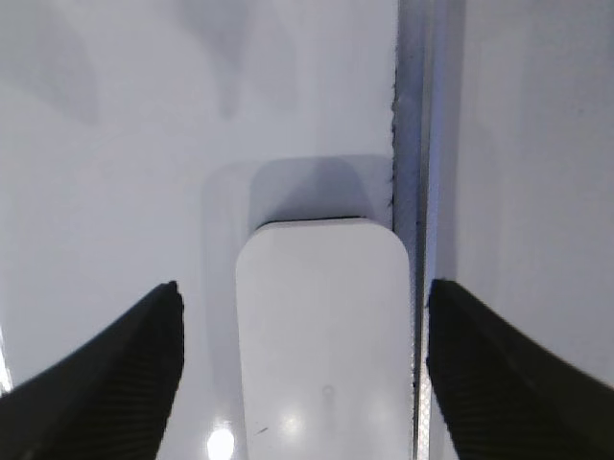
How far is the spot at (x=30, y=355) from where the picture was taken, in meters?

Looks like 0.199 m.

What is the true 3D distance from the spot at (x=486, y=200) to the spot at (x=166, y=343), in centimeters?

14.3 cm or so.

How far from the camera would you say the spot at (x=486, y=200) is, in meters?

Depth: 0.196 m.

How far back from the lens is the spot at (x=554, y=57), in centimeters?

It's about 18.3 cm away.

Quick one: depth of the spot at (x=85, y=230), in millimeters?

About 187 mm.

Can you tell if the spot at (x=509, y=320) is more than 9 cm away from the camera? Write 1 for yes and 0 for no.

1

